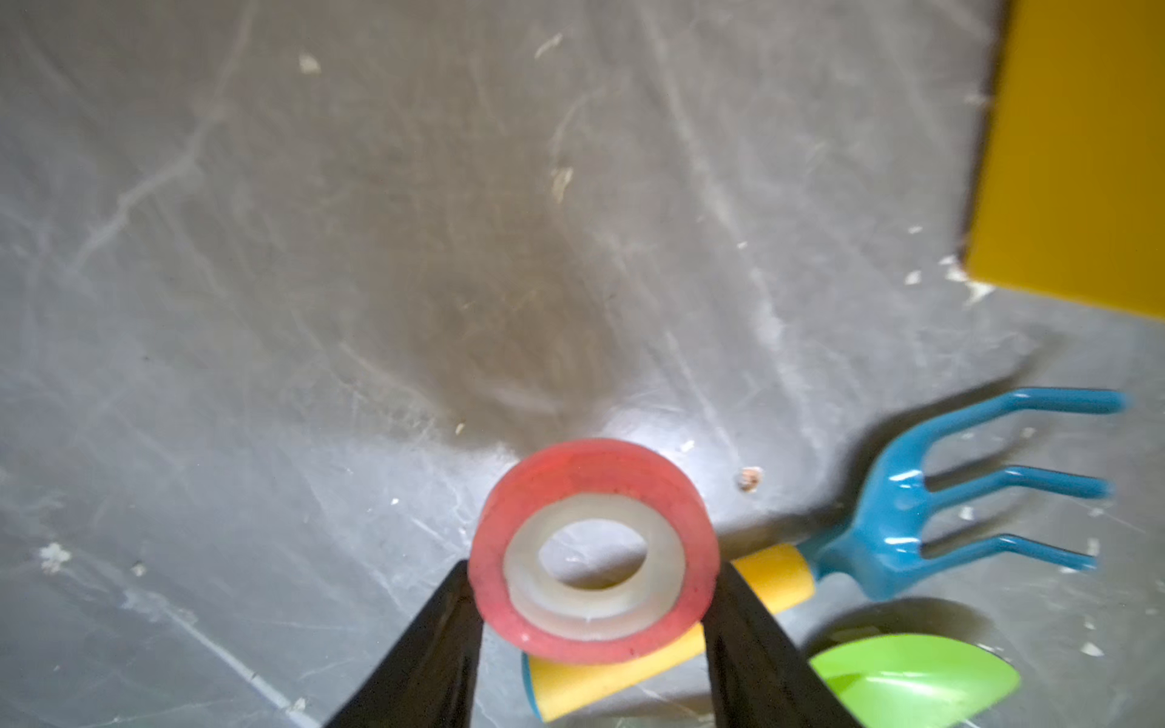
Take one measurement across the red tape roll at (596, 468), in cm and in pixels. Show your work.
Actual size: about 5.2 cm
Edges: (473, 586), (708, 519)
Size in the image = sqrt((708 - 473)^2 + (586 - 519)^2) = 244 px
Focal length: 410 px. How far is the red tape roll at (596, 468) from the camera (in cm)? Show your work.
Distance = focal length * actual size / size in the image = 410 * 5.2 / 244 = 8.7 cm
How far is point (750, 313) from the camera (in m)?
0.129
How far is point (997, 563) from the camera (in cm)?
18.4
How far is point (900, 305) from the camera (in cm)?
13.7
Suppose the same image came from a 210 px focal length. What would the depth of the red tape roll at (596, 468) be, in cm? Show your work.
Distance = focal length * actual size / size in the image = 210 * 5.2 / 244 = 4.5 cm
